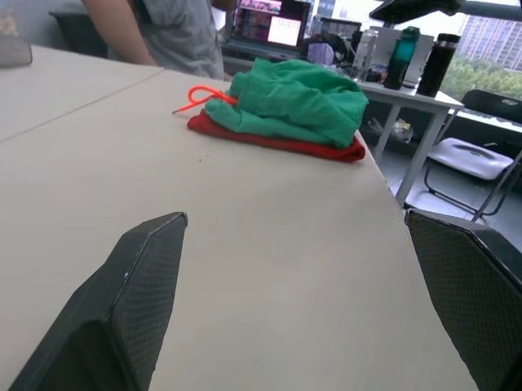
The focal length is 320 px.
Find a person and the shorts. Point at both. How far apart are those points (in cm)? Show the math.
Person: pixel (155, 32), depth ≈ 90.1 cm
Shorts: pixel (301, 101), depth ≈ 39.0 cm
Difference in the image plane ≈ 49.1 cm
Depth difference = 90.1 - 39.0 = 51.1 cm
Straight-line distance = sqrt(difference in the image plane^2 + depth difference^2) = sqrt(49.1^2 + 51.1^2) = 70.9 cm
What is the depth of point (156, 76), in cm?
69.3
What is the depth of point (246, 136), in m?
0.40
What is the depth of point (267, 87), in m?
0.41
